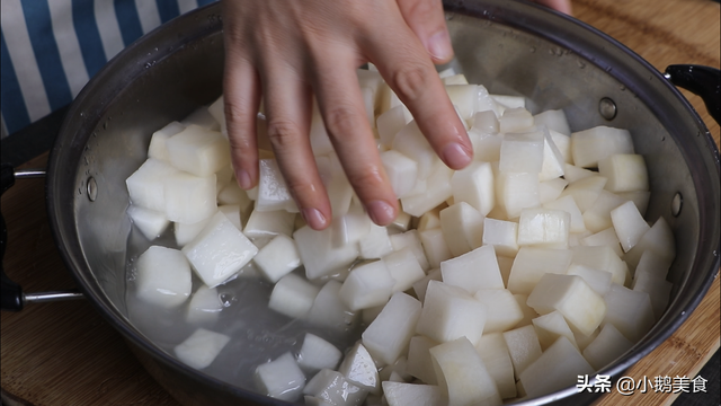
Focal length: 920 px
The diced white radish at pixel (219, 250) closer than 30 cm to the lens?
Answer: no
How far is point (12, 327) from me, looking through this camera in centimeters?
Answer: 41.6
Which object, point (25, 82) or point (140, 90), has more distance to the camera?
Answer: point (25, 82)
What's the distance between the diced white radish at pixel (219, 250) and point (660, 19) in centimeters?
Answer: 30.9
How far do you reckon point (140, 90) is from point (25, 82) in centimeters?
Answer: 10.5
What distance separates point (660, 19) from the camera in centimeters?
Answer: 55.4
